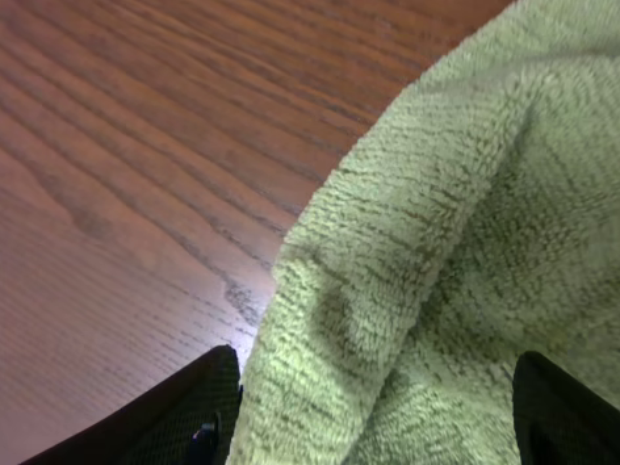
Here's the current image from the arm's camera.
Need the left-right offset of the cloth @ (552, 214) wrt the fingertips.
2.1 inches right

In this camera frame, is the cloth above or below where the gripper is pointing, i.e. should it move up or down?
up

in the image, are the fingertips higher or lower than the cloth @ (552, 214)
lower

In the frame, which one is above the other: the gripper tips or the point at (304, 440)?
the gripper tips

